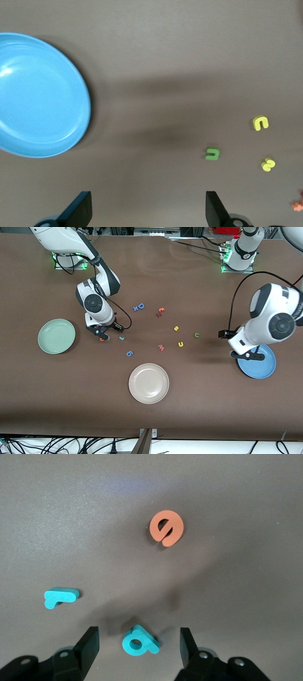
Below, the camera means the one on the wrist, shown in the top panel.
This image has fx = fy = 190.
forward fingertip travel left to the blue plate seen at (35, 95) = 0.161 metres
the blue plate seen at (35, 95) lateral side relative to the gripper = left
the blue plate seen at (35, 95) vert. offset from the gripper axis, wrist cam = up: 0.093 metres
